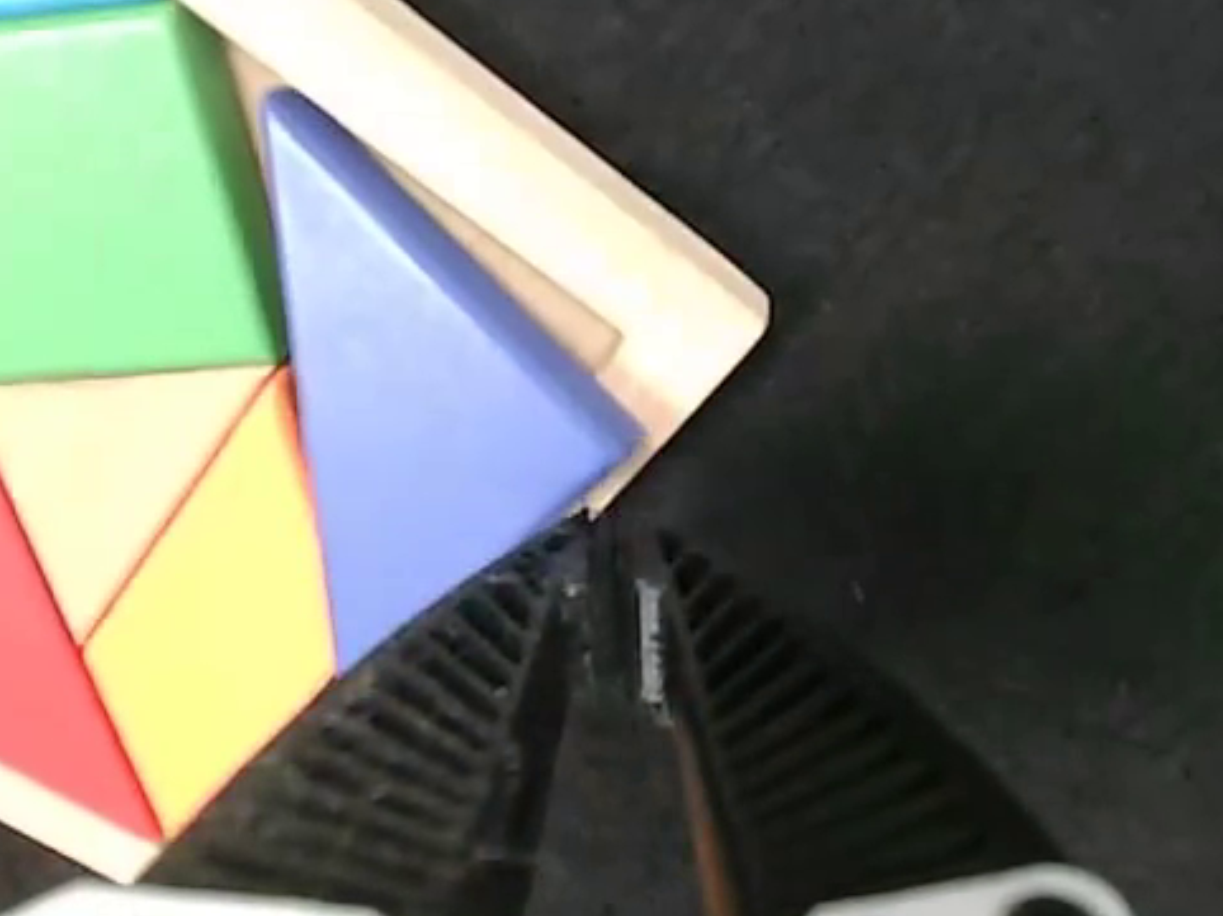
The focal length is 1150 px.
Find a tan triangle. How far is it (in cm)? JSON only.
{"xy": [97, 455], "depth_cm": 12.6}
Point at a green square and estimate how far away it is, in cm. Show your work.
Location: (79, 214)
Edges: (53, 15), (99, 375)
Span in the image = sqrt((99 - 53)^2 + (375 - 15)^2) = 363 px
Actual span ≈ 3.6 cm
Distance from the camera = focal length * actual span / span in the image = 1150 * 3.6 / 363 = 11.4 cm
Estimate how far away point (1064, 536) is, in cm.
13.7
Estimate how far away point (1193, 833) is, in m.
0.157
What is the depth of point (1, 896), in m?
0.168
